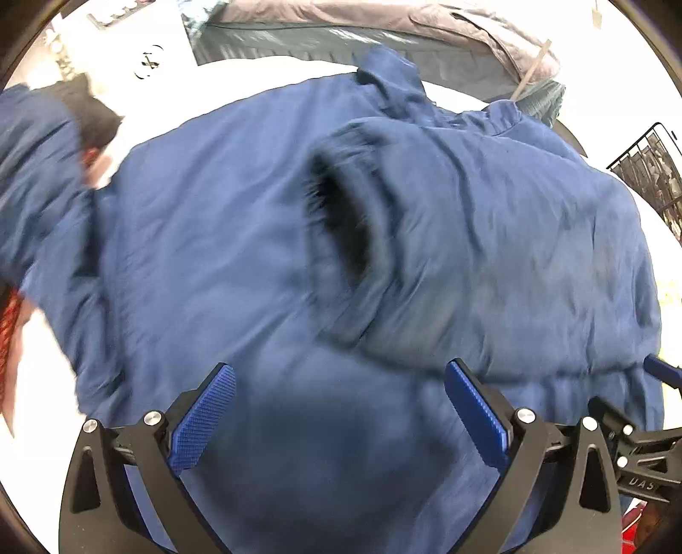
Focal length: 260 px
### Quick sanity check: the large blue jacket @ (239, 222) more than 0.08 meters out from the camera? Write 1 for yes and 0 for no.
1

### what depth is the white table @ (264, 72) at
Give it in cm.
22.0 centimeters.

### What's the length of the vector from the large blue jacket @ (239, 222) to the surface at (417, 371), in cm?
13.7 centimeters.

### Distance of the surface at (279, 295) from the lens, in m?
0.146 meters.

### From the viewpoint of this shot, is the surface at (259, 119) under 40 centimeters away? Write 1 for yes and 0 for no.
1

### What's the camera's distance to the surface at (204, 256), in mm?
144 millimeters.

